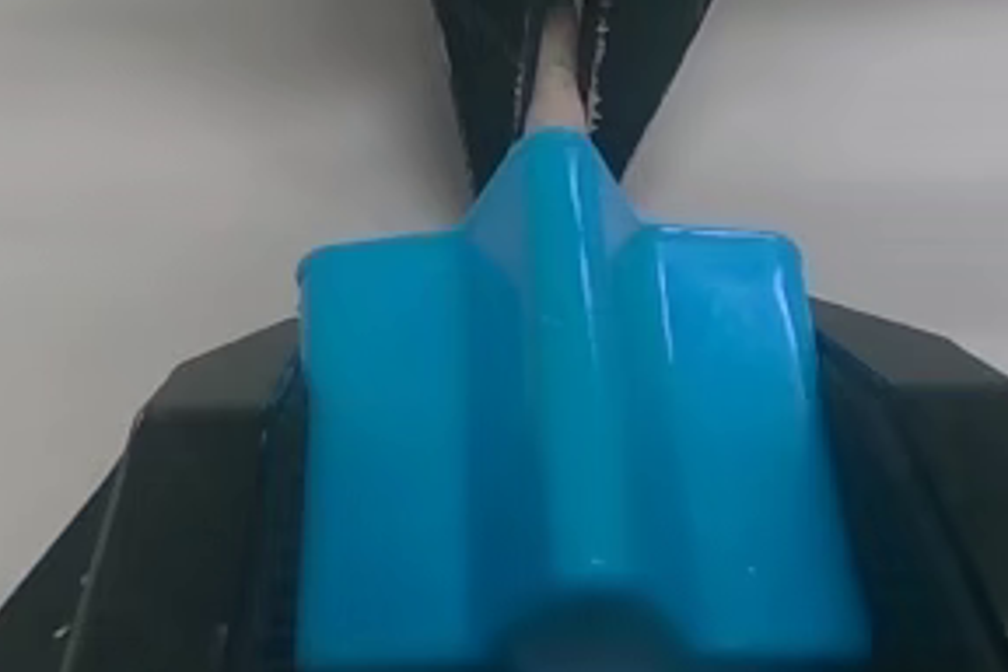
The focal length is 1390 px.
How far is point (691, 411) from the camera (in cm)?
7.8
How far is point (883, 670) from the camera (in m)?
0.071
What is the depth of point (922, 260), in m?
0.114
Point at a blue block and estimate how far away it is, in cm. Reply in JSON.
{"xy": [572, 456], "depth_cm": 7.2}
